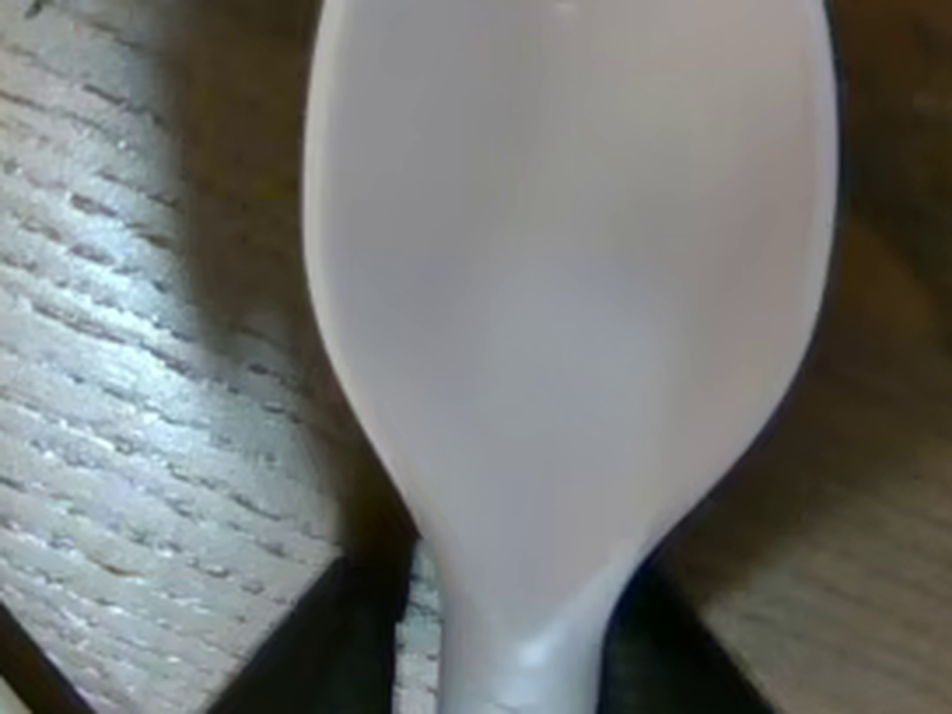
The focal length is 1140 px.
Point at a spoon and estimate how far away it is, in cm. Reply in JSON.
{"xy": [572, 148], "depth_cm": 7.3}
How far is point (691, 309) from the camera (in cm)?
7.7
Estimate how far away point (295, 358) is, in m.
0.087
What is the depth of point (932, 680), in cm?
9.8
